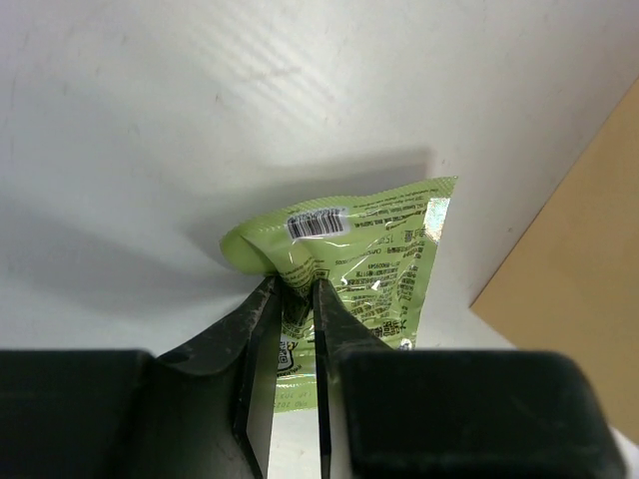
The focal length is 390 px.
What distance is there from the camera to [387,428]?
0.099 feet

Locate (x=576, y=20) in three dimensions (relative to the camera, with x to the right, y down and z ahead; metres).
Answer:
(0.100, -0.084, 0.146)

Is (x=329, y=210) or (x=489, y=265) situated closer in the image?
(x=329, y=210)

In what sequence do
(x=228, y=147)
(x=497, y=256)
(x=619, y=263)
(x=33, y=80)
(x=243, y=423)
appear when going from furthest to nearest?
(x=497, y=256) > (x=619, y=263) > (x=228, y=147) > (x=33, y=80) > (x=243, y=423)

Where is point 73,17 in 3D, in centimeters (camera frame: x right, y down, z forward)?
(-5.9, -5.6, 9.6)

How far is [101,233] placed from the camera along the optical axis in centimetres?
12.2

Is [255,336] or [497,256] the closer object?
[255,336]

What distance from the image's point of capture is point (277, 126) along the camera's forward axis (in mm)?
126

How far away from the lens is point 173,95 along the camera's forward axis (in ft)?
0.37

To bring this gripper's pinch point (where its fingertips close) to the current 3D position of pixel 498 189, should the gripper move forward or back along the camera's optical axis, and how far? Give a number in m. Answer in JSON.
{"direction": "forward", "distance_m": 0.022}

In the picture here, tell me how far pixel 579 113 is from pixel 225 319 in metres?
0.17

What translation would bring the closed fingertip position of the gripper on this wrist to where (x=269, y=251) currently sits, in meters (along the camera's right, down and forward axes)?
(-0.009, -0.014, -0.018)

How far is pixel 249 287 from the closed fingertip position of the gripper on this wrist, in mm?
19

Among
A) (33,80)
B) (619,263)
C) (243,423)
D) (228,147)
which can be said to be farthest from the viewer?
(619,263)

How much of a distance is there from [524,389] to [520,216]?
175 millimetres

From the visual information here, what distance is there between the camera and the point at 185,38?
0.349ft

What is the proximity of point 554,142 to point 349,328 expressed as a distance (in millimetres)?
141

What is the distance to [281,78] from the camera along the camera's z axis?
4.71 inches

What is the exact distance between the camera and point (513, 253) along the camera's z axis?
0.627 feet

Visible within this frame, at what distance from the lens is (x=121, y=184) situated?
117 mm

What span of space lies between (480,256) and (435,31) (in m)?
0.10

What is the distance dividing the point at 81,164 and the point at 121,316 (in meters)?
0.06

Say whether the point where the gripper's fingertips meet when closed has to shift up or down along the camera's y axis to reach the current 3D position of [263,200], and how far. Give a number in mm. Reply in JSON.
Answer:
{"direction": "up", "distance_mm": 32}

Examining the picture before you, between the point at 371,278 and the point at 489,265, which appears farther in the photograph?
the point at 489,265

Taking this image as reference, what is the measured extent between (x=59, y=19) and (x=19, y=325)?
93 millimetres

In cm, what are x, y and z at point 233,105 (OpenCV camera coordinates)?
(-2.4, -4.2, 11.8)

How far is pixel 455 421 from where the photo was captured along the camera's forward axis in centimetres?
3.0
